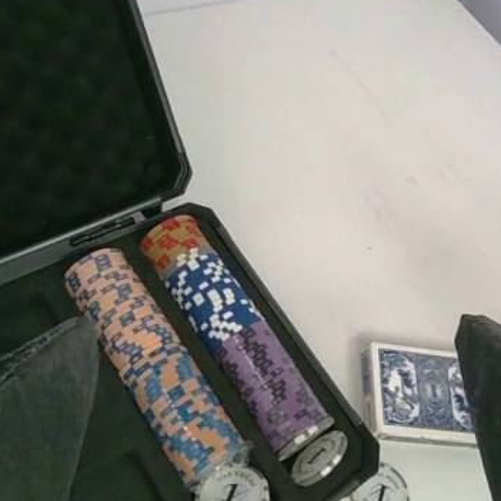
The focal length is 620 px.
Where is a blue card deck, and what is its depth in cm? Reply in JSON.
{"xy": [417, 411], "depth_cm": 41.7}
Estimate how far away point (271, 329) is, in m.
0.383
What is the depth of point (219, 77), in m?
0.566
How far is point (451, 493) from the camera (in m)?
0.413
